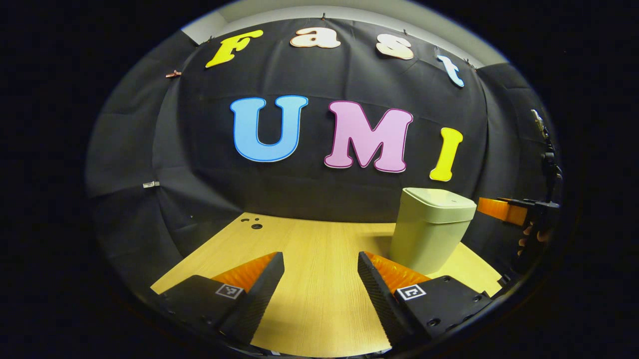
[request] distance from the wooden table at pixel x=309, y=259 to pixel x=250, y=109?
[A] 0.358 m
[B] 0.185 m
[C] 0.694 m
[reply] C
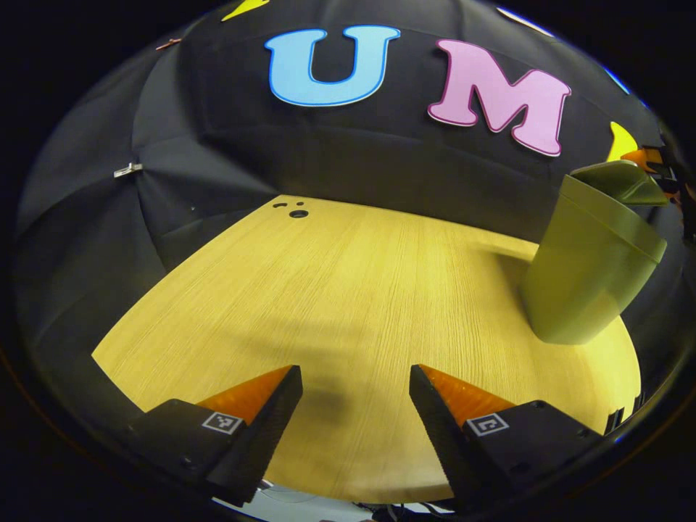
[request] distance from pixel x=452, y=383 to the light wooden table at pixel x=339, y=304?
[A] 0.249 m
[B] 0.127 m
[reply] A
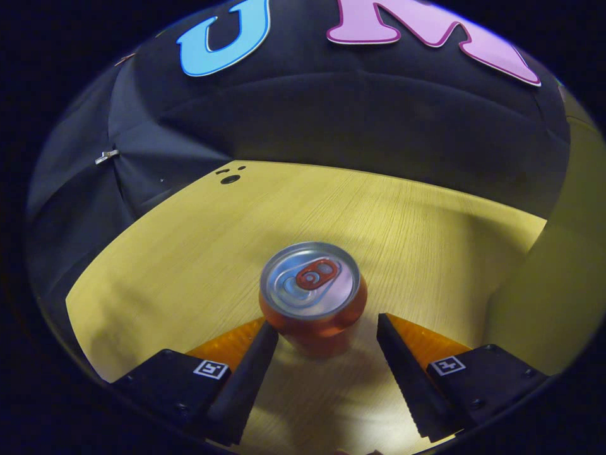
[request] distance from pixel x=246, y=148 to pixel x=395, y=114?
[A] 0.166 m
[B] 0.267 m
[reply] B
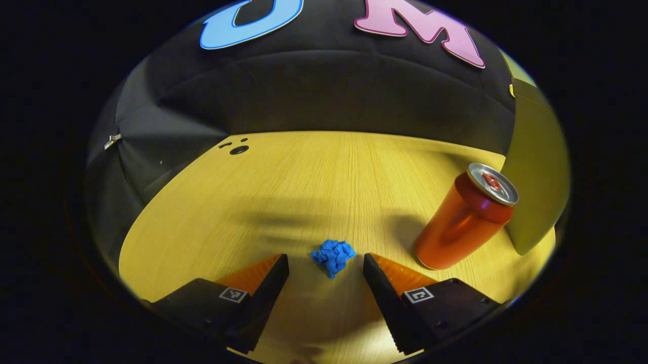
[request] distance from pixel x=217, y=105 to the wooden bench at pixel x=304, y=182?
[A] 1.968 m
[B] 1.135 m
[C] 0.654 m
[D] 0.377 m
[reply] D
